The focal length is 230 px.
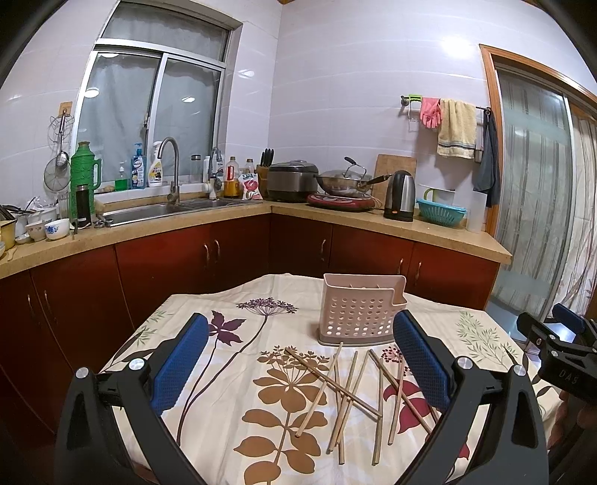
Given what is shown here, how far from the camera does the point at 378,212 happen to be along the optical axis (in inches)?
45.01

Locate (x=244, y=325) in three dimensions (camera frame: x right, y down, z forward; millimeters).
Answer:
(-131, 176, 506)

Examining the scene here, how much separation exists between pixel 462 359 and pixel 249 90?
195.3 centimetres

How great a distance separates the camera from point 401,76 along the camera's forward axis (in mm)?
1058

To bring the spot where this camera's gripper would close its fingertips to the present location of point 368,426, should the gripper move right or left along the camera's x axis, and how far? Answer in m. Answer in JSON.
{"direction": "right", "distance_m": 0.106}

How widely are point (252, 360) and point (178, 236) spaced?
1.863 ft

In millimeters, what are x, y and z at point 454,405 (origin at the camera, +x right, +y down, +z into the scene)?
(47, 47, 46)

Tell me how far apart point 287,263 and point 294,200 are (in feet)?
1.169

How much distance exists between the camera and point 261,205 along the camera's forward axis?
3.631ft

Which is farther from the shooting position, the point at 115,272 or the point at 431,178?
the point at 431,178

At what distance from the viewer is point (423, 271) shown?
31.64 inches

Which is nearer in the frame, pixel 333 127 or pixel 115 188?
pixel 115 188

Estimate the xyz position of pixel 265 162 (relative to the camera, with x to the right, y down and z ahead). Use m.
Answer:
(-0.231, -0.579, 1.418)

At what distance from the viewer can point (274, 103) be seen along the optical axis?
1640 millimetres

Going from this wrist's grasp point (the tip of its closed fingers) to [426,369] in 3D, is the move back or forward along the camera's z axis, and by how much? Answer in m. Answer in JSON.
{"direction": "back", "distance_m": 0.057}

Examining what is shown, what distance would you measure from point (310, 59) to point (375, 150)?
0.975 metres

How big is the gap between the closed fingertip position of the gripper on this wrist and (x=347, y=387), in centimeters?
30.9

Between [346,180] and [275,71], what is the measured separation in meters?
1.381

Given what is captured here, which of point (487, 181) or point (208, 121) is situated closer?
point (487, 181)

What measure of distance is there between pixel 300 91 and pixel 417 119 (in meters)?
0.928

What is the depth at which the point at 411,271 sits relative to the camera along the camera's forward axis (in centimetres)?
83.1

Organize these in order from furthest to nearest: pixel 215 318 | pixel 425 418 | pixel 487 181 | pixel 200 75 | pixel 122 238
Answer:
pixel 200 75, pixel 487 181, pixel 122 238, pixel 215 318, pixel 425 418

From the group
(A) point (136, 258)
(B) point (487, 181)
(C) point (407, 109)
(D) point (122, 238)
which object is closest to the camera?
(D) point (122, 238)

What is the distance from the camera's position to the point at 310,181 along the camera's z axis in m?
1.278

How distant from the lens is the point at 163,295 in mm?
743

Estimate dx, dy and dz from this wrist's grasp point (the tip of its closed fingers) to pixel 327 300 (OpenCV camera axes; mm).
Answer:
(53, 62, 303)

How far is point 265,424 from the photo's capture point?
0.885 ft
